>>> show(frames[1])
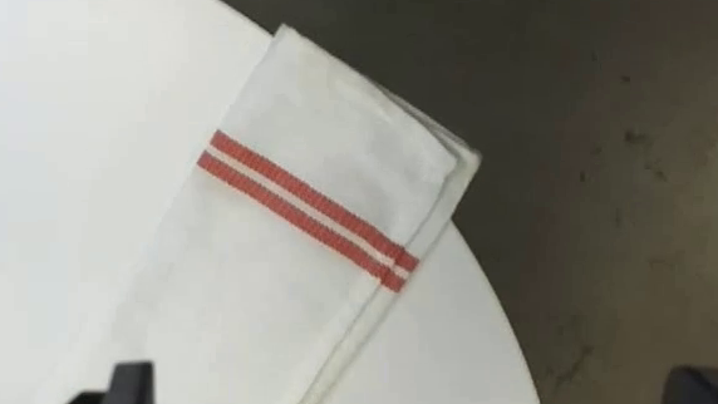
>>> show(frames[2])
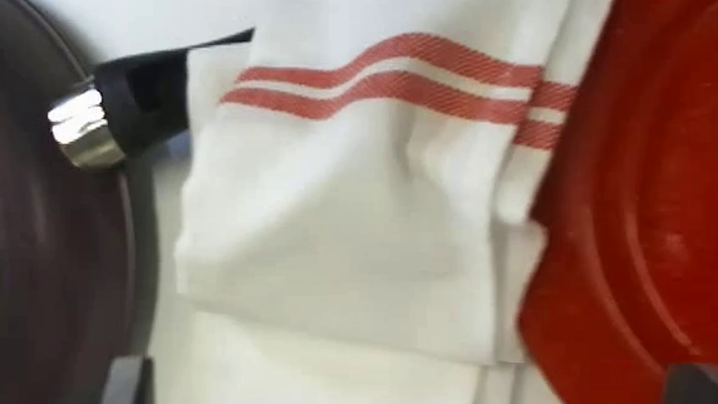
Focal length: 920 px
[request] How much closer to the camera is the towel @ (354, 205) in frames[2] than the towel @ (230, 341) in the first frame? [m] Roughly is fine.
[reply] 0.2
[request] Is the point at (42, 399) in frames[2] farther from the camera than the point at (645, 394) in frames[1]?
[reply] no
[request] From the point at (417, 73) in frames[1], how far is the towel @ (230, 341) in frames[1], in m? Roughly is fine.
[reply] 0.8
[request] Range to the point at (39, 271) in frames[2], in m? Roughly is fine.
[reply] 0.4
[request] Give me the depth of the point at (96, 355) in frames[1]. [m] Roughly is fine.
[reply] 0.6
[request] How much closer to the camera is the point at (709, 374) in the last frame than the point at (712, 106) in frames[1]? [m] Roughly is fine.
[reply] 1.2
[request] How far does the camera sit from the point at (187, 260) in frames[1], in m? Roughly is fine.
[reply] 0.5
